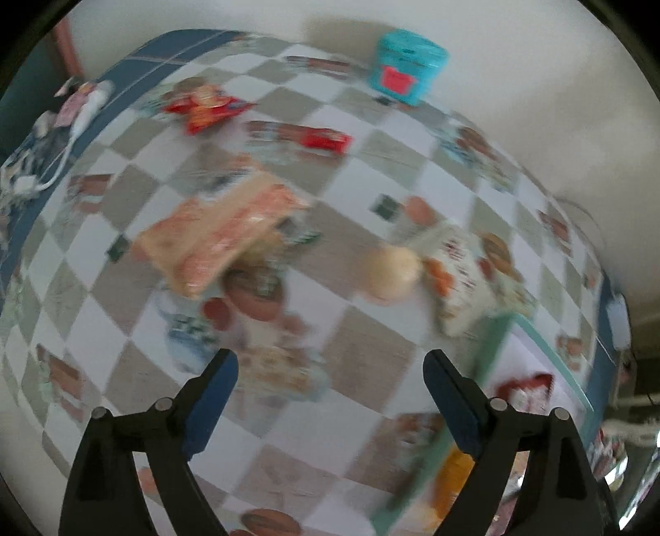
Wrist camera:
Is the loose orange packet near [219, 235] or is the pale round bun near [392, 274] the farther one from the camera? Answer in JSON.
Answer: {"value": "pale round bun"}
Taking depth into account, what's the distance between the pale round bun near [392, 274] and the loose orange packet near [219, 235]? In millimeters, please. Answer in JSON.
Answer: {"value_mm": 112}
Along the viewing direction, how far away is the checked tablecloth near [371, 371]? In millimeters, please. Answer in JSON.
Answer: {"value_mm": 181}
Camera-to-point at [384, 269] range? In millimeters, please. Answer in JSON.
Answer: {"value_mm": 170}
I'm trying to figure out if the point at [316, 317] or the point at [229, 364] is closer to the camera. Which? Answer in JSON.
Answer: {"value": "point at [229, 364]"}
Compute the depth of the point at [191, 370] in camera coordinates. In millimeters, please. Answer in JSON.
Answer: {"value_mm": 159}
